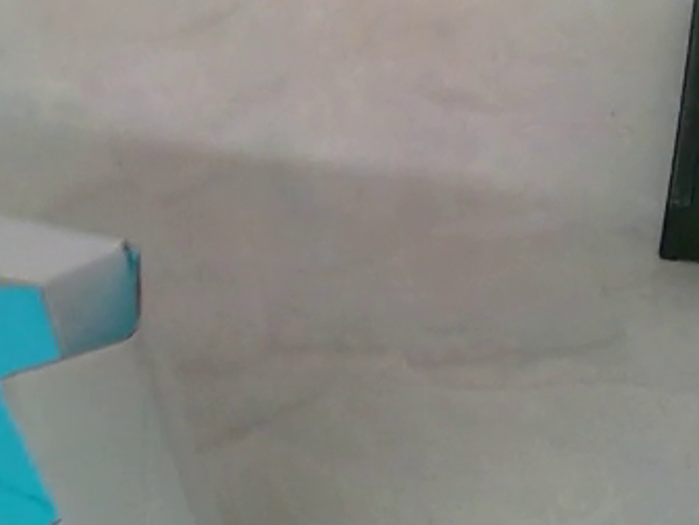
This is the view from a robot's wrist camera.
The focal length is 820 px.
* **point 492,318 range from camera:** 37cm
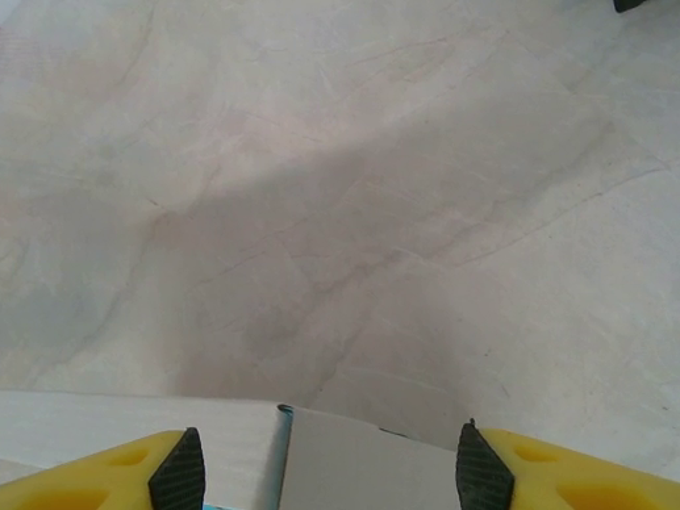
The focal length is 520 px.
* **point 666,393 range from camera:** 18cm
